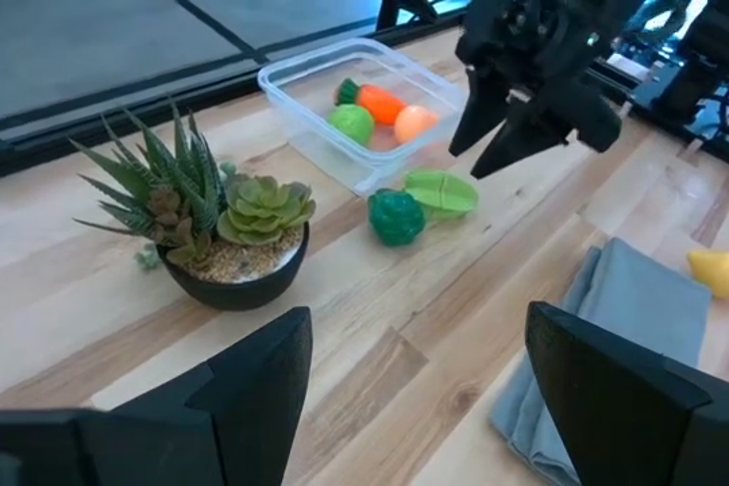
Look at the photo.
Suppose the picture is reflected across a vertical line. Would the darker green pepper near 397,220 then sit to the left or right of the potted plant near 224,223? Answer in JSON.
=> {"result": "left"}
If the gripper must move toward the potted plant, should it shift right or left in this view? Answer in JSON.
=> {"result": "left"}
